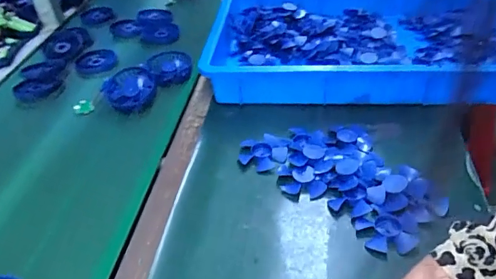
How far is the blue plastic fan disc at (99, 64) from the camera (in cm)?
89.9
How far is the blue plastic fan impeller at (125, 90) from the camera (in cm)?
76.8
